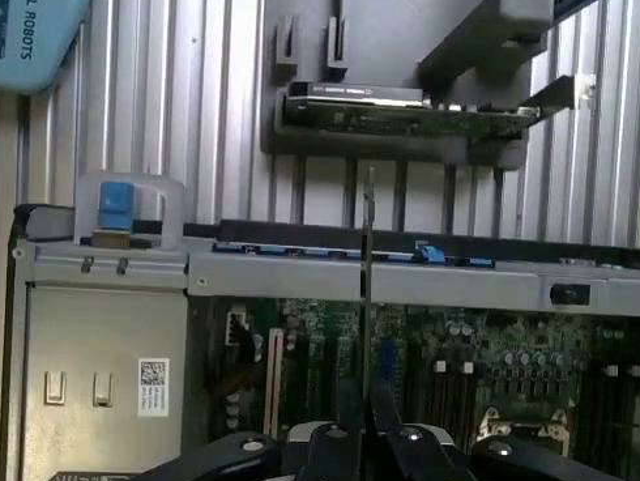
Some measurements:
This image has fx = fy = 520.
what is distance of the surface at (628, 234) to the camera It's roughly 425 mm from the lens.
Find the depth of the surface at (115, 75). Approximately 372 mm.
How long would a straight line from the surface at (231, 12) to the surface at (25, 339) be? I'd say 277 mm.
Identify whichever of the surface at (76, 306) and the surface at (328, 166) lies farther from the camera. Looks like the surface at (328, 166).
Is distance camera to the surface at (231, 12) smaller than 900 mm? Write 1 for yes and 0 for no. 1
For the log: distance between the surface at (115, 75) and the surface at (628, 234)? It's about 424 mm.
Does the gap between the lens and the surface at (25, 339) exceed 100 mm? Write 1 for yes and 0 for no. 1
